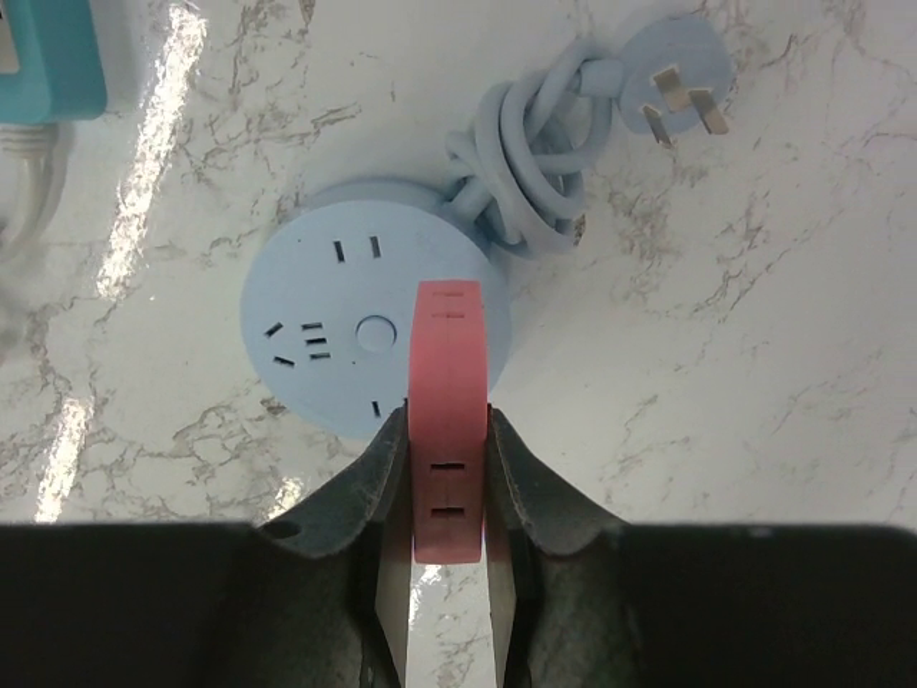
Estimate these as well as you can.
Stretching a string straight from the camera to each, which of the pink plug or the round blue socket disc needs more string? The round blue socket disc
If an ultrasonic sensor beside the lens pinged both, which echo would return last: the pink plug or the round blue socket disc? The round blue socket disc
